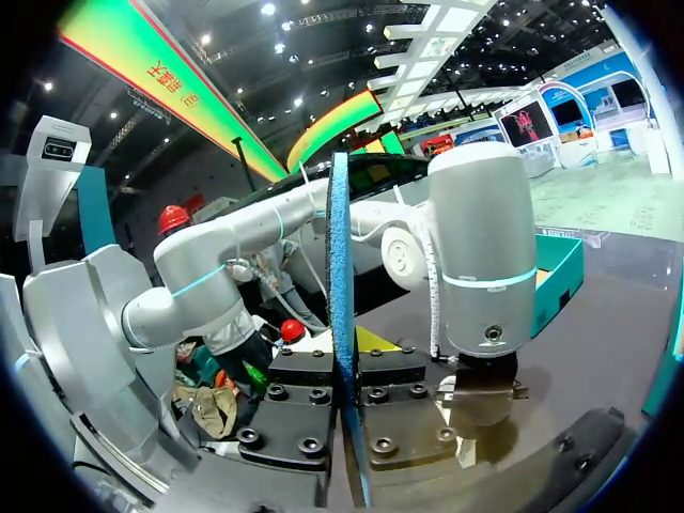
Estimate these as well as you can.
Prompt: Give the depth of pixel (220, 71) relative to the camera. Reply in plain English.
Response: Roughly 3.5 m.

Prompt: Give the depth of pixel (394, 87) relative to the camera. Reply in plain English.
Response: Roughly 6.0 m.

Prompt: Give the depth of pixel (406, 122) relative to the camera. Reply in plain English.
Response: Roughly 6.7 m.

